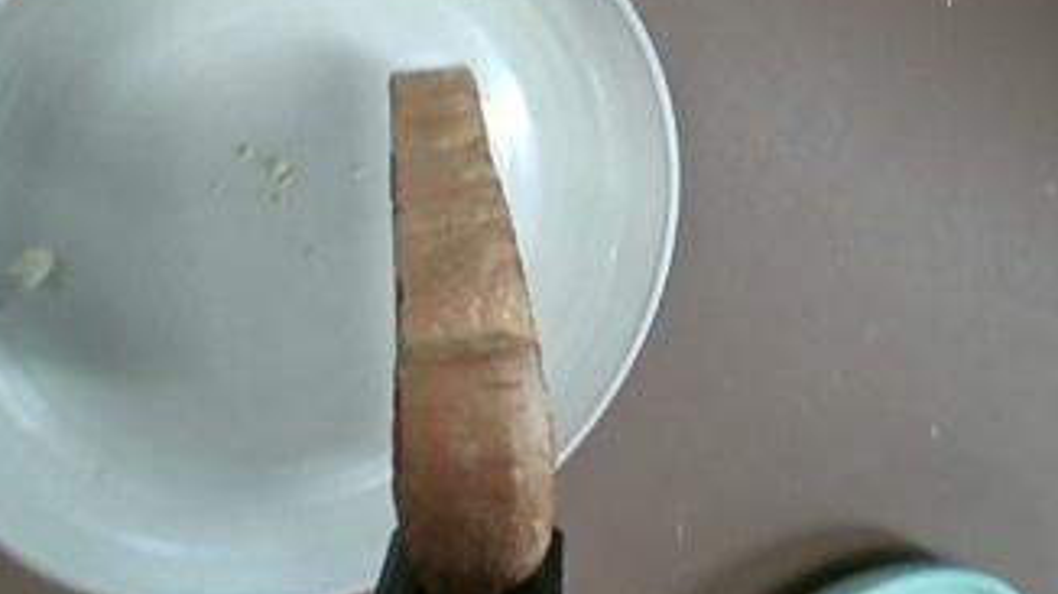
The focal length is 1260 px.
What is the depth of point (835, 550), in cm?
47.5
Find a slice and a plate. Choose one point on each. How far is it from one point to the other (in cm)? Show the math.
Slice: pixel (465, 342), depth ≈ 15.2 cm
Plate: pixel (118, 306), depth ≈ 30.5 cm
Difference across the image ≈ 9.7 cm
Depth difference = 30.5 - 15.2 = 15.3 cm
Distance = √(difference across the image² + depth difference²) = √(9.7² + 15.3²) = 18.1 cm
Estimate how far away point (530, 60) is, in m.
0.338
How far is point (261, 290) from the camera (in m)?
0.322
